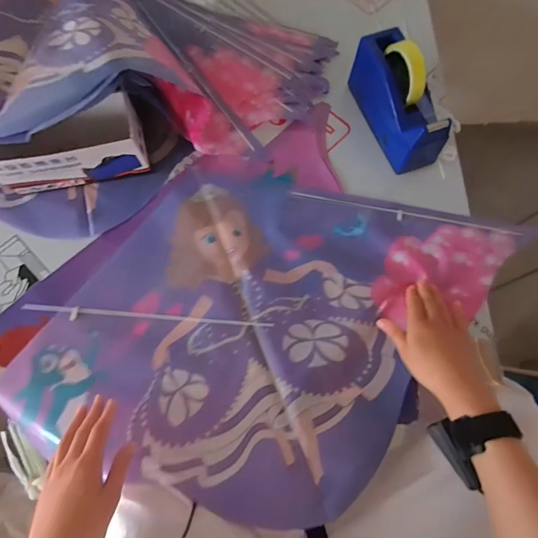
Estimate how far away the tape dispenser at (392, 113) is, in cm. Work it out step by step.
Edges: (363, 36), (430, 164)
Real span ≈ 22.8 cm
Span in pixels = √((430 − 363)² + (164 − 36)²) = 144 px
Focal length ≈ 360 px
Distance from the camera = focal length × real span ÷ span in pixels = 360 × 22.8 ÷ 144 = 57.0 cm
